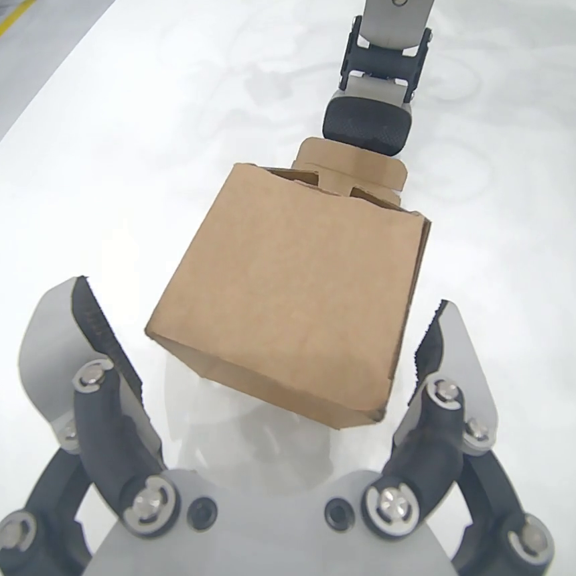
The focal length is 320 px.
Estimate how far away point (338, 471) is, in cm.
15.5
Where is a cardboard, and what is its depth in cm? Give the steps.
Position in the image: (286, 298)
Edge pixels: (199, 229), (408, 310)
Size in the image = sqrt((408 - 199)^2 + (310 - 229)^2) = 224 px
Physical size ≈ 8.1 cm
Depth = focal length * physical size / size in the image = 320 * 8.1 / 224 = 11.6 cm
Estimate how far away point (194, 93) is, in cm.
27.5
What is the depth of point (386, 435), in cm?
16.1
